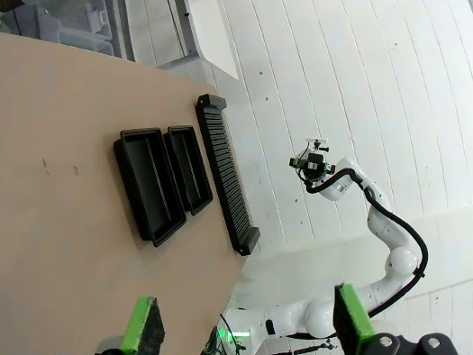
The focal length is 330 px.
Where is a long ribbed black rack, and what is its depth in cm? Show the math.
Position in the image: (226, 177)
Edge pixels: (207, 93), (249, 254)
Span in pixels = √((249 − 207)² + (254 − 93)²) = 166 px
Physical span ≈ 47.5 cm
Depth = focal length × physical span / span in pixels = 330 × 47.5 / 166 = 94.4 cm
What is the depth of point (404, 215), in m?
2.034
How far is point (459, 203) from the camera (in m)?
1.948
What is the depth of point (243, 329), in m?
1.051
